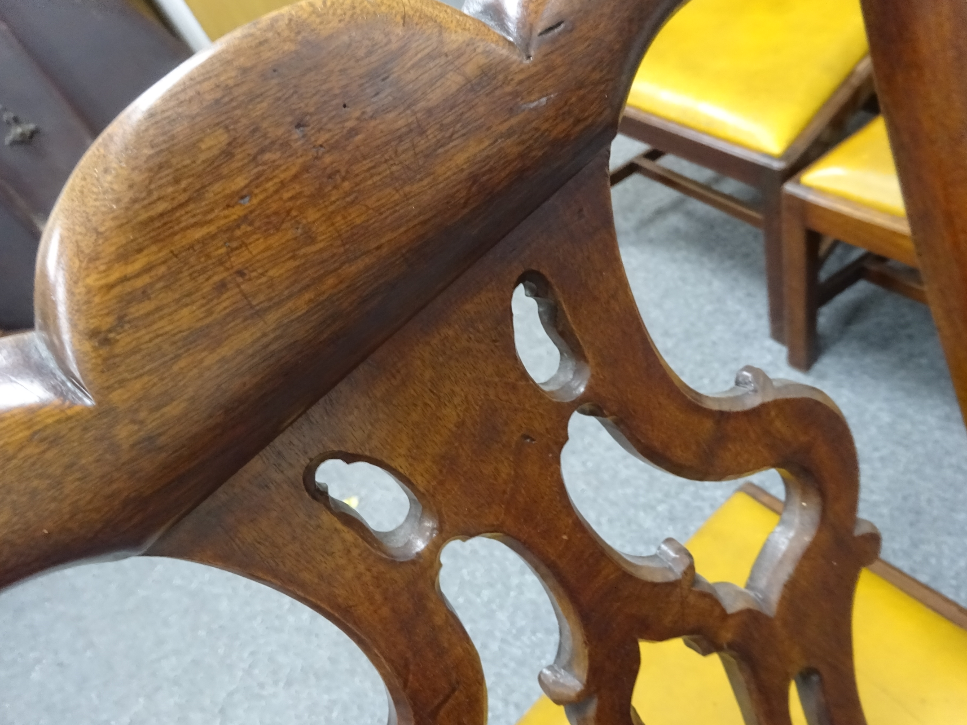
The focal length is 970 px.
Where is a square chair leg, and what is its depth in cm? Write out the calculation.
Position in the image: (800, 282)
Edges: (794, 195), (804, 369)
Size in pixels = sqrt((804 - 794)^2 + (369 - 195)^2) = 174 px
True size: about 38.0 cm
Distance from the camera = focal length * true size / size in pixels = 970 * 38.0 / 174 = 211.8 cm
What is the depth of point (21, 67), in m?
1.738
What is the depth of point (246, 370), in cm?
79.0
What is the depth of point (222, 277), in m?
0.778
